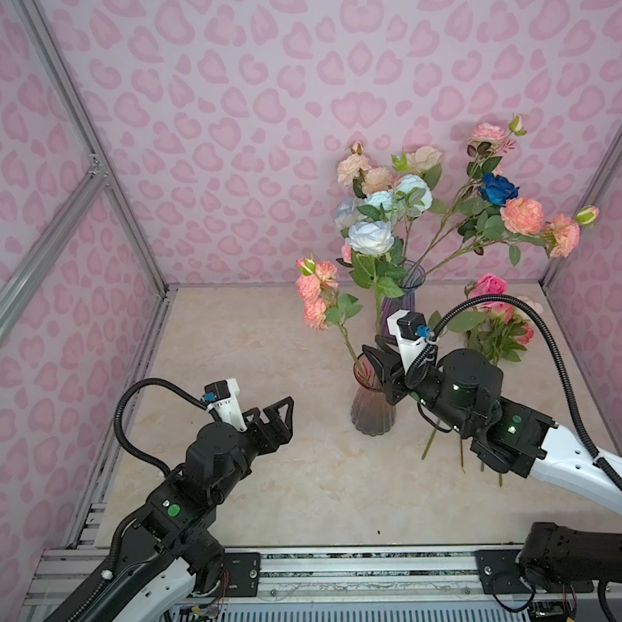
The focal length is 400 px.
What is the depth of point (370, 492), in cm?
84.8
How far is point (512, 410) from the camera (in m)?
0.531
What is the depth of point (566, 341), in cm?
115.4
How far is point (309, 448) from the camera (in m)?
0.910
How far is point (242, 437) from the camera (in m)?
0.653
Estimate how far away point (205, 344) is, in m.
1.104
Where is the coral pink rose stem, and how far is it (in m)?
(524, 225), 0.692 m
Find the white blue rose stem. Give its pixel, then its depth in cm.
(346, 214), 82.5 cm
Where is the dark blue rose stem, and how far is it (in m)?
(500, 191), 0.748 m
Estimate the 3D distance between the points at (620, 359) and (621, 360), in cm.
0.4
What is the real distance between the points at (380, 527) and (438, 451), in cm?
20.9
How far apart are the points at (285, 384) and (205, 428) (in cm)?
45.2
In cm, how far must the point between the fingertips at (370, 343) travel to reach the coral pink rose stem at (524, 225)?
33.3
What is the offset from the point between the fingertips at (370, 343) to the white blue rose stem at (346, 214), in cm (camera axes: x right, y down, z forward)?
-3.4, -25.4, 14.7
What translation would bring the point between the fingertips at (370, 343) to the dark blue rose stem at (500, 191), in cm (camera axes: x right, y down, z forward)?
24.7, -27.6, 7.0
